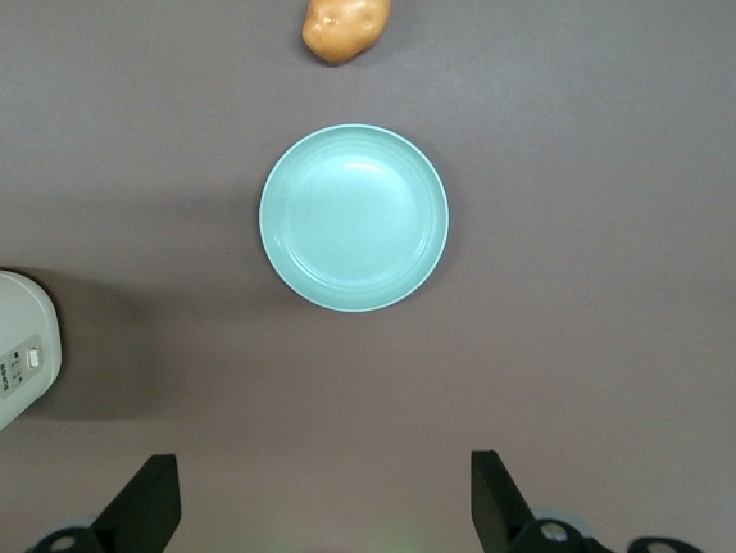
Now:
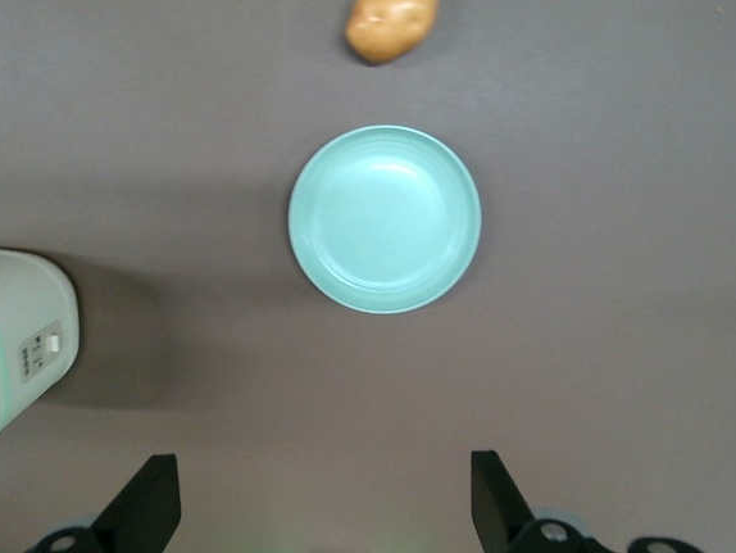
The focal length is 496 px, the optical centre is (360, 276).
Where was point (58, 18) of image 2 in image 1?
[20, 37]
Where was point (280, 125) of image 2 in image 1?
[245, 130]
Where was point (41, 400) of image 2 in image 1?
[24, 415]
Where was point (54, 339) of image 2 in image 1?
[34, 353]
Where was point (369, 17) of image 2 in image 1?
[323, 18]
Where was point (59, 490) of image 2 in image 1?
[52, 504]
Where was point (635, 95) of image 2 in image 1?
[595, 80]
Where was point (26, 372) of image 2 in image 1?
[5, 388]
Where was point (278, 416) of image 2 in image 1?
[264, 419]
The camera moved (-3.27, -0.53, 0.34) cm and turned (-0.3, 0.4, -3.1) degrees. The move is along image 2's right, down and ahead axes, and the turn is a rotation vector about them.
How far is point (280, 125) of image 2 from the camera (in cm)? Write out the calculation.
Same point in image 1: (245, 130)
Lens distortion: small
Without the rotation = (245, 130) rotated by (0.3, -0.4, 3.1) degrees = (249, 121)
Parallax in x = 249 - 280 = -31 px
Pixels from centre = 249 - 360 = -111 px
Depth = (focal length * move right - pixels from centre * move ahead) / parallax = (496 * (-3.27) - (-111) * 0.34) / (-31) = (-1621.92 - (-37.74)) / (-31) = -1584.18 / (-31) = 51.1 cm
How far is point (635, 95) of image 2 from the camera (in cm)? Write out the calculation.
Same point in image 1: (595, 80)
Lens distortion: small
Without the rotation = (595, 80) rotated by (0.3, -0.4, 3.1) degrees = (602, 91)
Parallax in x = 602 - 635 = -33 px
Pixels from centre = 602 - 360 = 242 px
Depth = (focal length * move right - pixels from centre * move ahead) / parallax = (496 * (-3.27) - 242 * 0.34) / (-33) = (-1621.92 - 82.28) / (-33) = -1704.2 / (-33) = 51.6 cm
